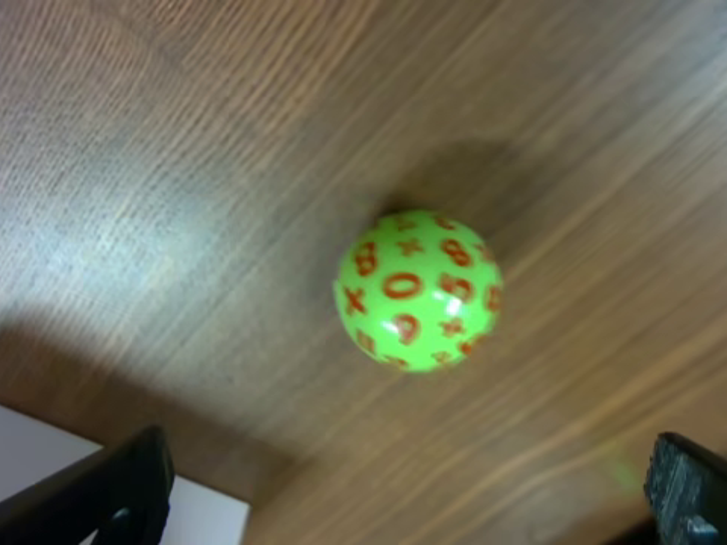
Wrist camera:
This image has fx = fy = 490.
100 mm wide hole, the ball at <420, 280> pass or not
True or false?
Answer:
True.
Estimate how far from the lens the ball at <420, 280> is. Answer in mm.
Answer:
172
